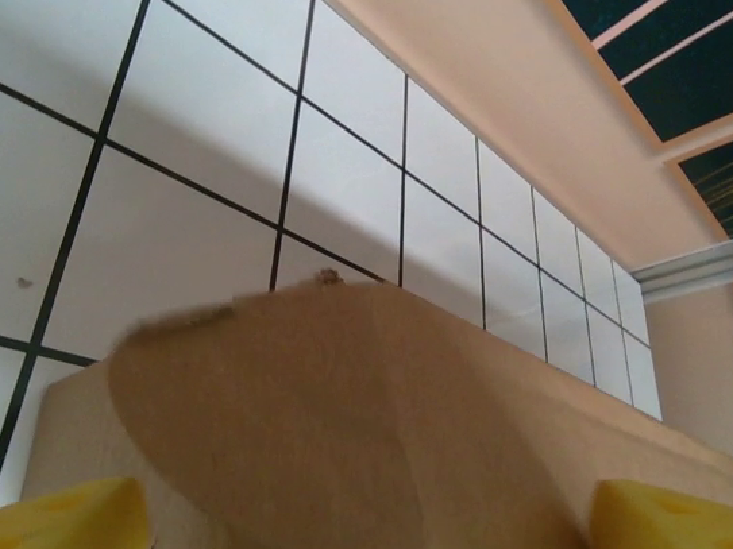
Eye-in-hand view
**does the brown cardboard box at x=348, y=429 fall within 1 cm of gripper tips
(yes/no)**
no

